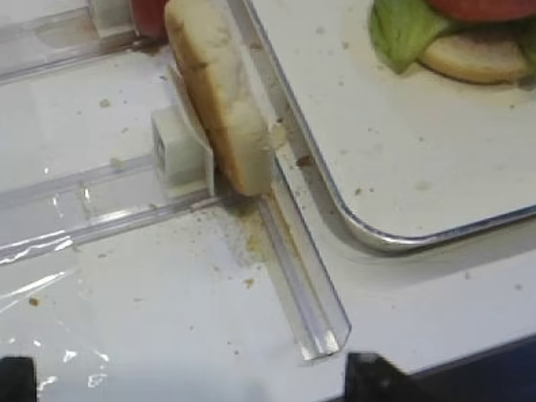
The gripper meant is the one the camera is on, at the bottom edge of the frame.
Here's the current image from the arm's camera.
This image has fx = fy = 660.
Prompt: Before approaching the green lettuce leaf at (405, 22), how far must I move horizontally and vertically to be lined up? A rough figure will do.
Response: 109 mm right, then 53 mm up

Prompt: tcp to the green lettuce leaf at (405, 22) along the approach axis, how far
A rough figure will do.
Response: 240 mm

